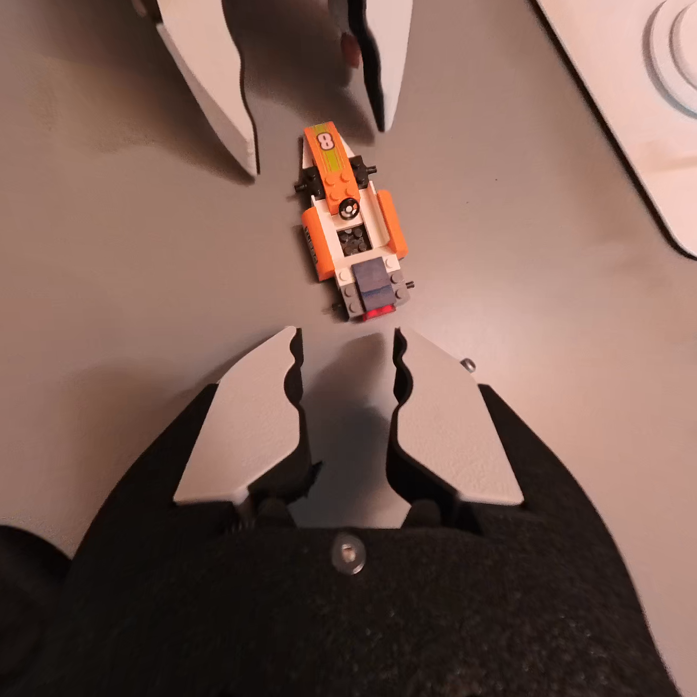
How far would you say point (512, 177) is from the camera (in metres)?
0.17

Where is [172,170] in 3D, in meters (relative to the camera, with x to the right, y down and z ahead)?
(-0.092, -0.094, 0.153)

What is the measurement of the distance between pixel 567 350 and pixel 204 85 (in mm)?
217

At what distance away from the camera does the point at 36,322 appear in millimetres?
142

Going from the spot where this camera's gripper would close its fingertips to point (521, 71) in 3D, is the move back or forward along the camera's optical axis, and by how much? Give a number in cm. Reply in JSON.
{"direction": "forward", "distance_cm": 3.3}

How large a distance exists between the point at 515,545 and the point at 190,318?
0.512ft

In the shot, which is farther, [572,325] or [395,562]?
[572,325]

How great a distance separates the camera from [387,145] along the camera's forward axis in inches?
6.54

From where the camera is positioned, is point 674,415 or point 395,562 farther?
point 674,415

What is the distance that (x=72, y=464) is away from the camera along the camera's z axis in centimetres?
14.0

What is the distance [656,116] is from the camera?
17.9 cm

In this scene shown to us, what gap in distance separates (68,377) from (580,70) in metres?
0.33

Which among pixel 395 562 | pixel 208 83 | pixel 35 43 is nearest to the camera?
pixel 395 562

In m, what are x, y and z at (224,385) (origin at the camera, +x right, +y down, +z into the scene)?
(-0.039, 0.012, 0.092)

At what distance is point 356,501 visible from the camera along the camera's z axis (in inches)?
6.00

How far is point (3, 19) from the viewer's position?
0.15 meters

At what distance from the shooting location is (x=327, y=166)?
0.482ft

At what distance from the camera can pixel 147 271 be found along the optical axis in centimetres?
14.9

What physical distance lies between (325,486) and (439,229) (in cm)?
15.3

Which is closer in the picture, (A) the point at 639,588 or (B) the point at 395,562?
(B) the point at 395,562

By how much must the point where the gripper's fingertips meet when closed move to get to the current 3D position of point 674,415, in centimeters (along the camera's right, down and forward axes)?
(19.3, 4.8, 2.9)

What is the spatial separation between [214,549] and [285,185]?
0.541 feet

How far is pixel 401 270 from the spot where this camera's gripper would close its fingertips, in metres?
0.05

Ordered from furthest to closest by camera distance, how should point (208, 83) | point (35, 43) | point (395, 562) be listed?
point (35, 43), point (208, 83), point (395, 562)

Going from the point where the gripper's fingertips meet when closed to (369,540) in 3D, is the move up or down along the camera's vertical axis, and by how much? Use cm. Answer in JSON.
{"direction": "down", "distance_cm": 4.2}

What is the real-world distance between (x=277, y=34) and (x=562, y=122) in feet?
0.57

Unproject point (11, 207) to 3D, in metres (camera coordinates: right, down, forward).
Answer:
(-0.166, -0.069, 0.144)
